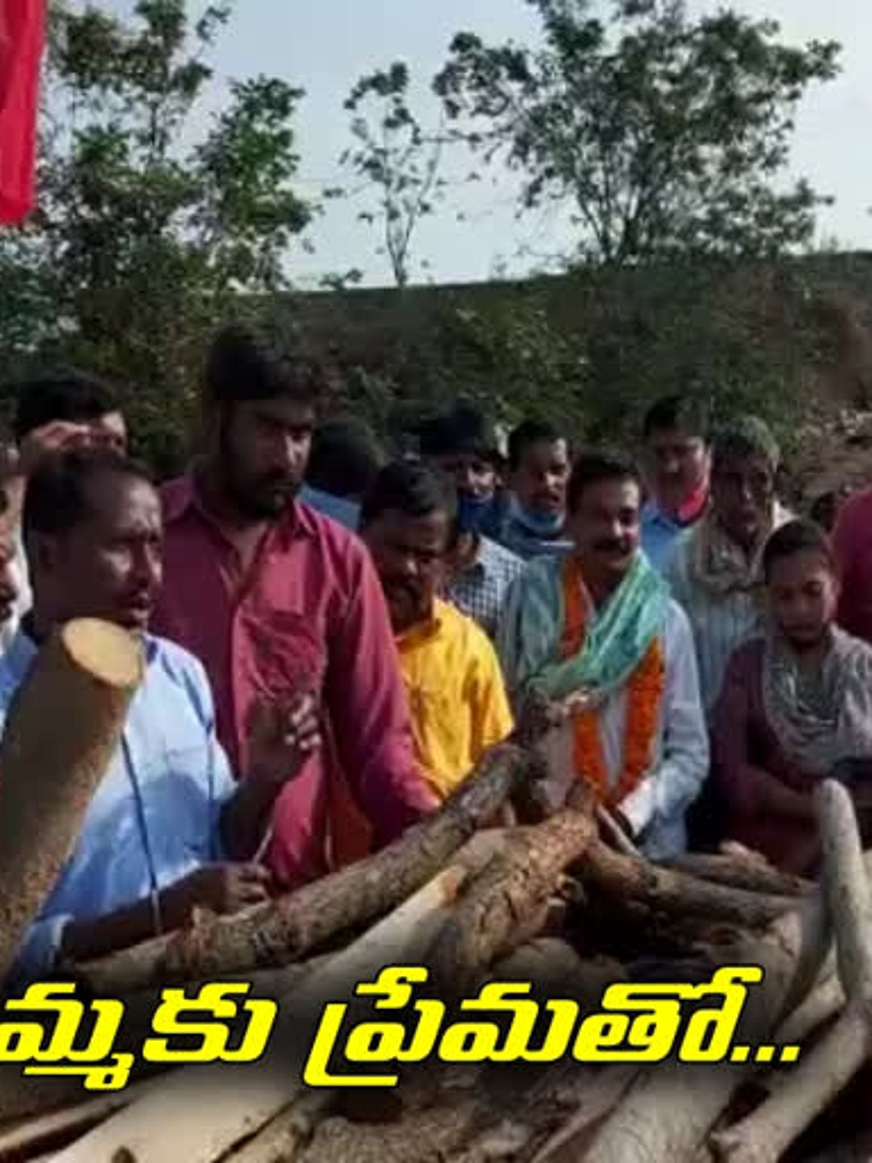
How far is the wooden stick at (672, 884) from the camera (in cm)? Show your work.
Edges: (575, 862), (777, 918)
Real span ≈ 32.6 cm
Span in pixels = √((777 − 575)² + (918 − 862)²) = 210 px
Focal length ≈ 2070 px
Depth = focal length × real span ÷ span in pixels = 2070 × 32.6 ÷ 210 = 321.3 cm
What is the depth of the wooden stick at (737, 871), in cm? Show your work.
Edges: (665, 859), (809, 891)
Real span ≈ 25.1 cm
Span in pixels = √((809 − 665)² + (891 − 859)²) = 148 px
Depth = focal length × real span ÷ span in pixels = 2070 × 25.1 ÷ 148 = 351.1 cm
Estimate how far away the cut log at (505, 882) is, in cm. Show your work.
Edges: (594, 806), (433, 984)
Real span ≈ 32.8 cm
Span in pixels = √((594 − 433)² + (984 − 806)²) = 240 px
Depth = focal length × real span ÷ span in pixels = 2070 × 32.8 ÷ 240 = 282.9 cm
